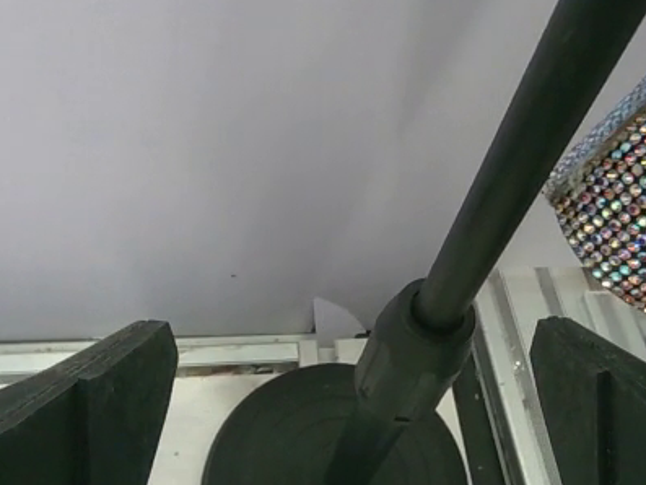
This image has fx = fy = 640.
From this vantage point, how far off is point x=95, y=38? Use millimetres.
about 203 millimetres

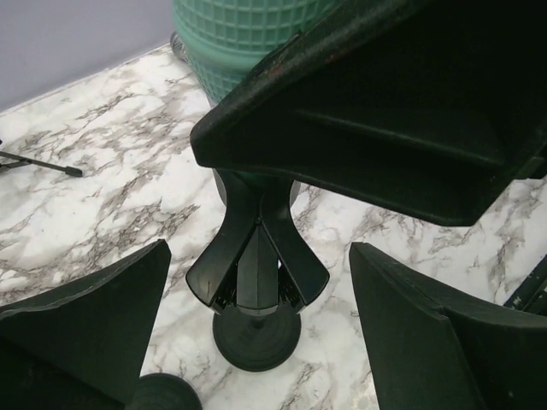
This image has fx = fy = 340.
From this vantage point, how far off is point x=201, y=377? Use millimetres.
about 390 millimetres

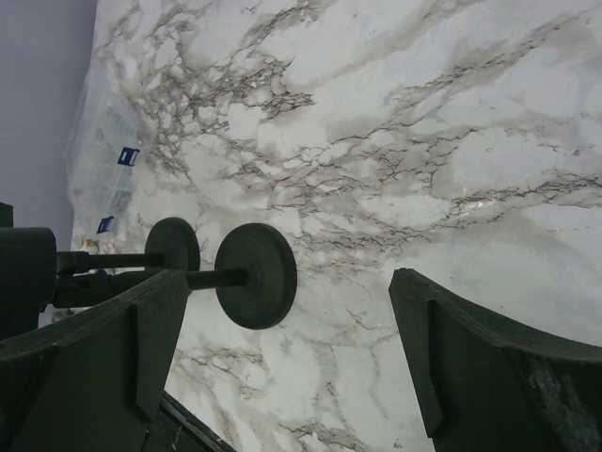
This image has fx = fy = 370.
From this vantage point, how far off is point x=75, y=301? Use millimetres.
about 251 millimetres

